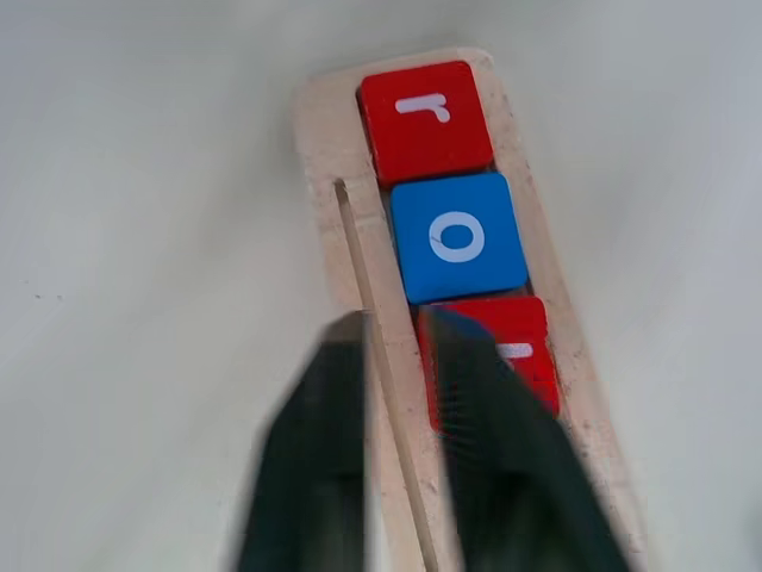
I'd like to know the width of the red block at (424, 118). Answer in centimeters. Roughly is fine. Leave out the unit.
=> 3
